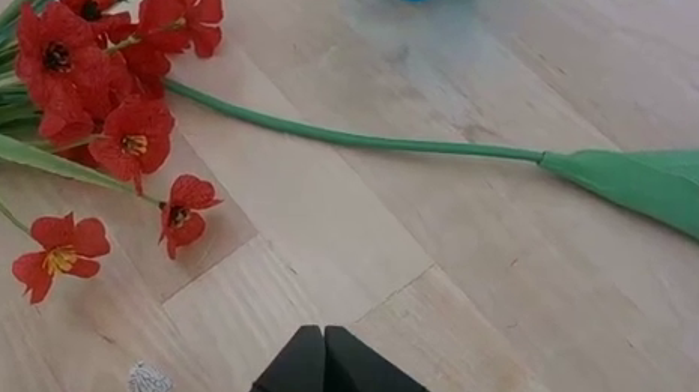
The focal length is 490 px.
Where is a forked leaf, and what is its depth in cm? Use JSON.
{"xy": [653, 191], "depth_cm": 18.4}
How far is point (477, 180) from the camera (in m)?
0.197
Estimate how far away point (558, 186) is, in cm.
19.5
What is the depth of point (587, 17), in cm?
22.1
